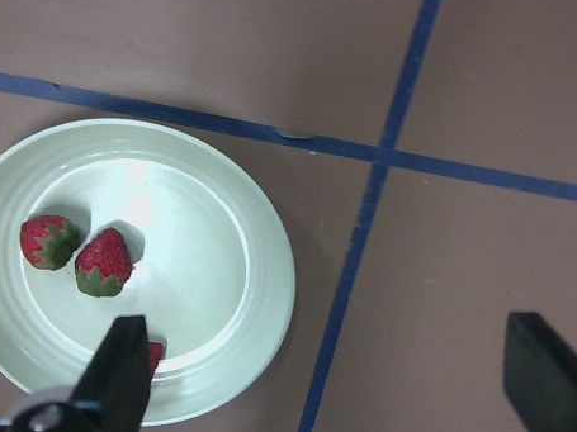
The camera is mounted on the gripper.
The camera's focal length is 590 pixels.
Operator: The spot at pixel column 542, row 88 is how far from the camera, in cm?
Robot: 32.5 centimetres
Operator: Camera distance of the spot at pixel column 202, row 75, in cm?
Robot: 32.1 centimetres
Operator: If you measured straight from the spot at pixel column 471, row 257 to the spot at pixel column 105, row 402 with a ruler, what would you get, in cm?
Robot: 29.2 centimetres
